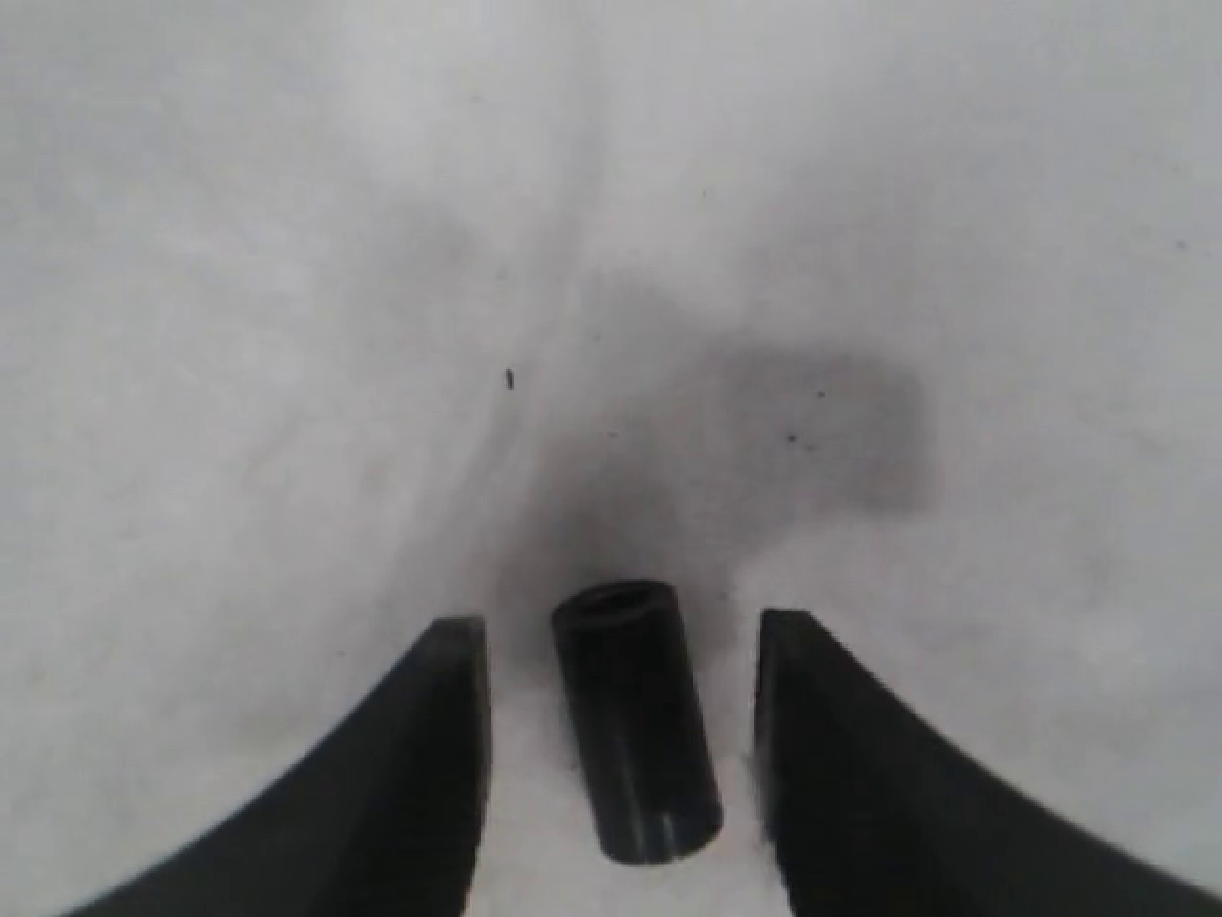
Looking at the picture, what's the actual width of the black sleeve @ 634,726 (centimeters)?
Looks like 1.7 cm.
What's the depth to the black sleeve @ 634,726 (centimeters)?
Around 12.2 cm.
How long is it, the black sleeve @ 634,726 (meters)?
Best guess, 0.037 m.
